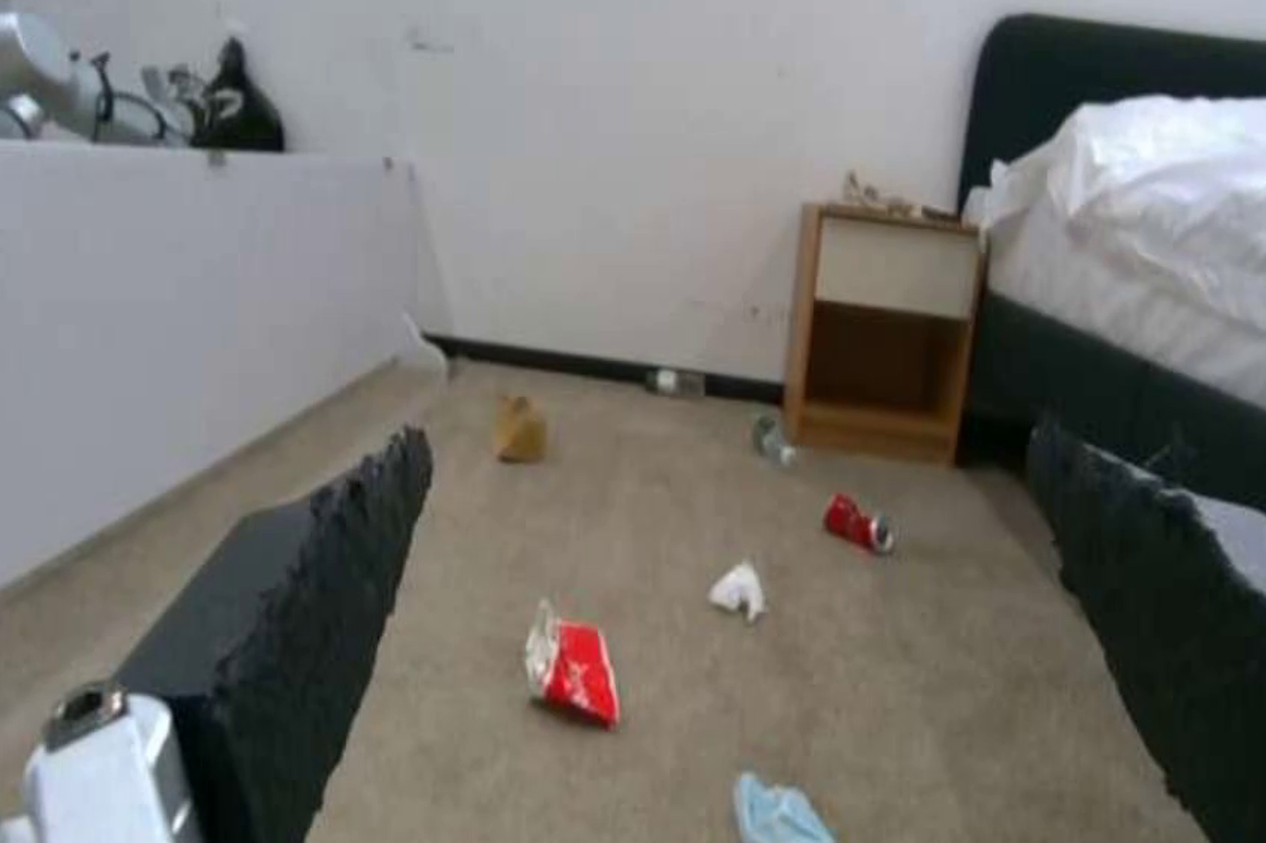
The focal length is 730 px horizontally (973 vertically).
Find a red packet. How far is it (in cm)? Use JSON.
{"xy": [567, 656], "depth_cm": 85.9}
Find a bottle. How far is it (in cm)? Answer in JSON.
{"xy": [671, 384], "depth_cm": 202.2}
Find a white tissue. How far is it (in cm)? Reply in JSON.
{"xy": [737, 589], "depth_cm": 107.7}
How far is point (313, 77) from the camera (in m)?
2.005
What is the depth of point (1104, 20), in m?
1.826
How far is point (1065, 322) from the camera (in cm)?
132.0
